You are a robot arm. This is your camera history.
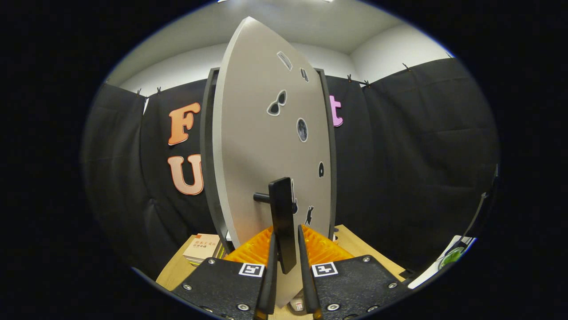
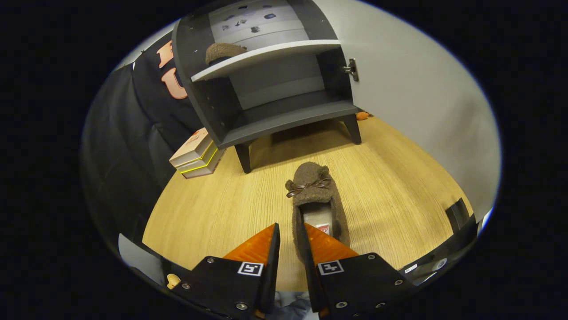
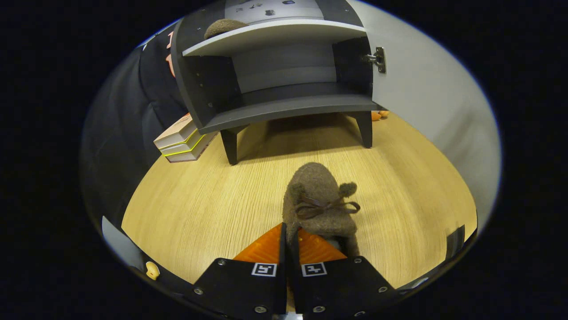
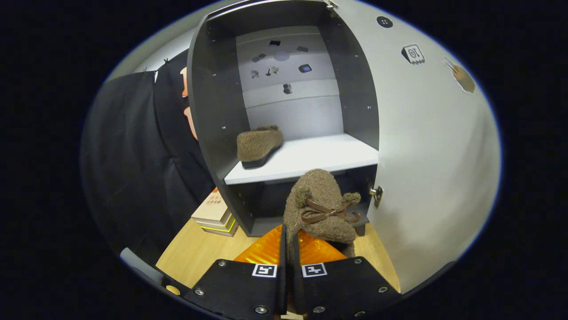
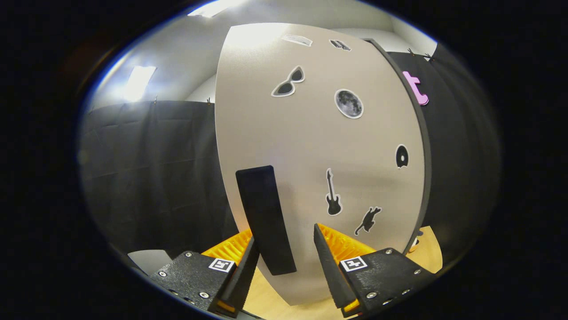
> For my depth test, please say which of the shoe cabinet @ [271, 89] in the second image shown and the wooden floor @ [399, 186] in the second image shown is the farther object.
The shoe cabinet sits farther back.
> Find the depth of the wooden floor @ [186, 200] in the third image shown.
I'd say 25.0 cm.
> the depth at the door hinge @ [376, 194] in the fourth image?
Roughly 27.9 cm from the viewpoint.
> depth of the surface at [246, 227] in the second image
24.9 cm, roughly.
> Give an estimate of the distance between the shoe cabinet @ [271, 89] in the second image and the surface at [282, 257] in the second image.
approx 55.3 cm
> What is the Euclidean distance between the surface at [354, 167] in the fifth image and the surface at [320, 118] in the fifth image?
Roughly 6.8 cm.
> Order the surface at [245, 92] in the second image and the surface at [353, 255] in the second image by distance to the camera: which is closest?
The closer one is the surface at [353, 255] in the second image.
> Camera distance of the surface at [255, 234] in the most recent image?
I'd estimate 11.7 cm.
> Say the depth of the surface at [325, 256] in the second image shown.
Maybe 7.8 cm.
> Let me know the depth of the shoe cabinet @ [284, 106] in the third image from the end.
22.0 cm, roughly.
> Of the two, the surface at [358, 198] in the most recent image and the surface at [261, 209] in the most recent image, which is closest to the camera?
That's the surface at [261, 209] in the most recent image.
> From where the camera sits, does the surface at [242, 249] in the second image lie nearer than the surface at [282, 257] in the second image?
Yes
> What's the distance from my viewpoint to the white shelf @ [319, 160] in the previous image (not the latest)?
That's 29.9 cm.
